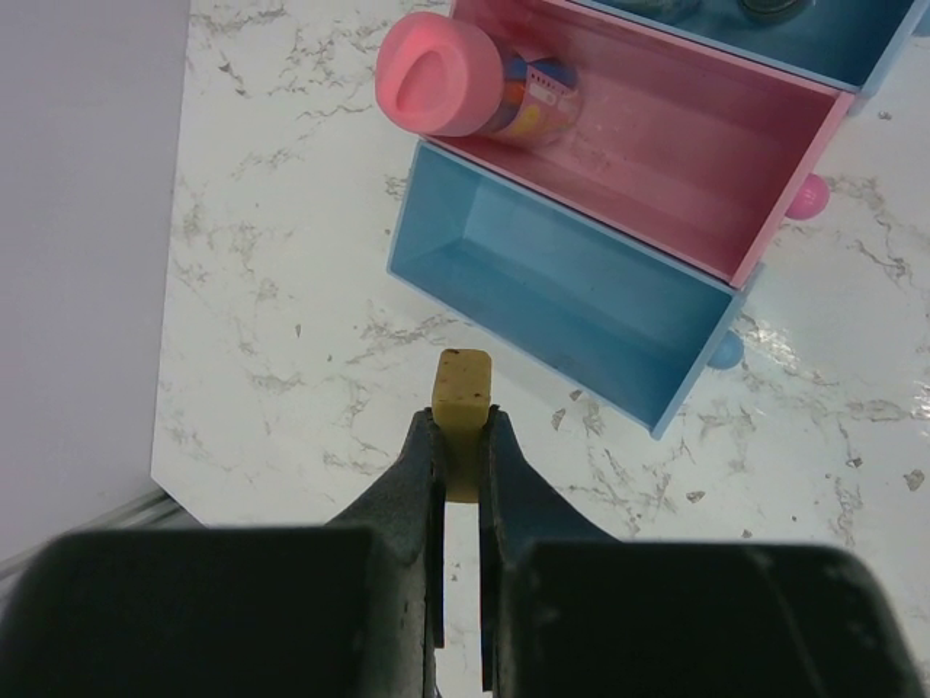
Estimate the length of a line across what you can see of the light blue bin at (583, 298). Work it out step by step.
Actual size: about 16.8 cm
Edge pixels: (397, 227), (708, 363)
Size in pixels = sqrt((708 - 397)^2 + (363 - 227)^2) = 339 px
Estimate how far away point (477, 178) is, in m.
0.34
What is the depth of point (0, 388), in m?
0.46
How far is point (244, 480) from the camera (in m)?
0.56
